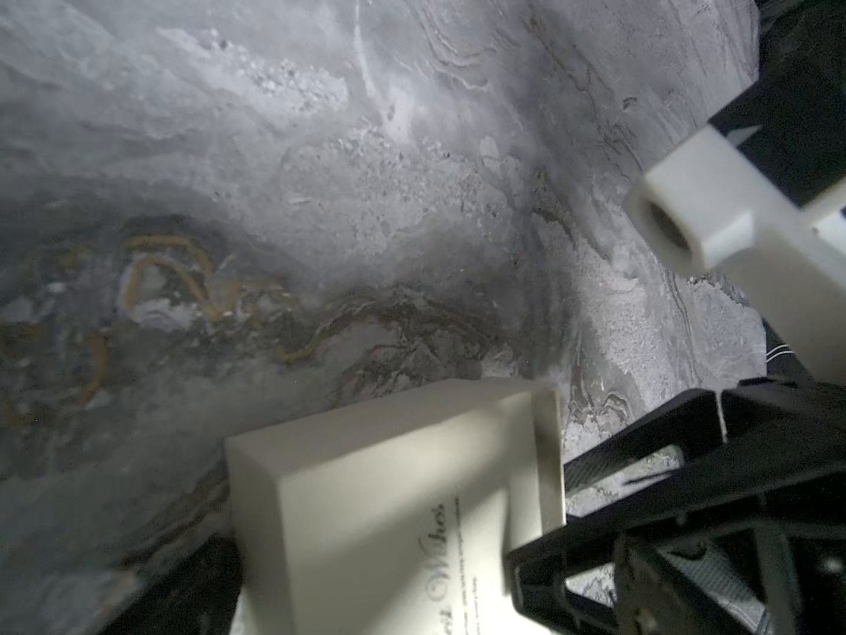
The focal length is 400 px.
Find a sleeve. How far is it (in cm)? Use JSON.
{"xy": [377, 524], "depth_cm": 8.9}
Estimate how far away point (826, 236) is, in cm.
10.7
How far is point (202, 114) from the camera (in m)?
0.093
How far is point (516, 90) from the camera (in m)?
0.177
